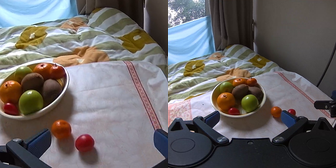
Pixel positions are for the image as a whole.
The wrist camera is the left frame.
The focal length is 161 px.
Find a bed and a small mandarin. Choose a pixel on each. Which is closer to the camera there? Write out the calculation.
Bed: at (55, 40), depth ≈ 89.5 cm
Small mandarin: at (61, 129), depth ≈ 27.9 cm
Depths: 27.9 < 89.5
Closer to the camera: small mandarin
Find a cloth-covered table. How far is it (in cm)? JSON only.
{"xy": [120, 98], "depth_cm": 36.6}
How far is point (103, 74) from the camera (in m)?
0.429
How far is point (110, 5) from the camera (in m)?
1.207
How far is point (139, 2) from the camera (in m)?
1.257
